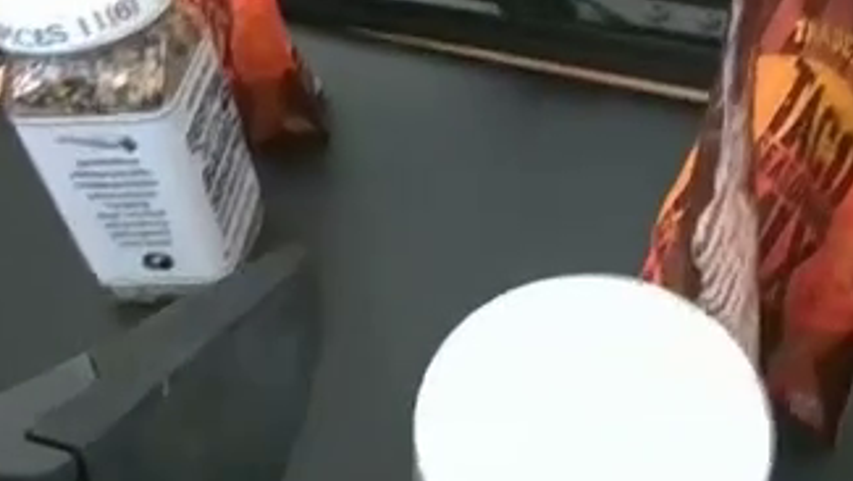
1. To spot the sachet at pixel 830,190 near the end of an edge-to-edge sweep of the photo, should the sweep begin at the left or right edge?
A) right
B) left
B) left
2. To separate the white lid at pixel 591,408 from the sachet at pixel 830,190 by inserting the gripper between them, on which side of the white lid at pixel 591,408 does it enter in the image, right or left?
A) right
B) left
A) right
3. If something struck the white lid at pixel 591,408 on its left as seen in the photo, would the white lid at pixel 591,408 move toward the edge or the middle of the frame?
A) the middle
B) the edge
B) the edge
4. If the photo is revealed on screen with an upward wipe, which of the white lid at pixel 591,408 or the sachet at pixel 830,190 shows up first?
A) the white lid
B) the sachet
A) the white lid
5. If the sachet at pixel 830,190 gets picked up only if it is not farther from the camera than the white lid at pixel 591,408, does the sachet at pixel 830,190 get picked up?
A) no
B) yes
A) no
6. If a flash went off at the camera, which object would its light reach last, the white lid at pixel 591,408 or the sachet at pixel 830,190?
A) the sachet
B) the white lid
A) the sachet
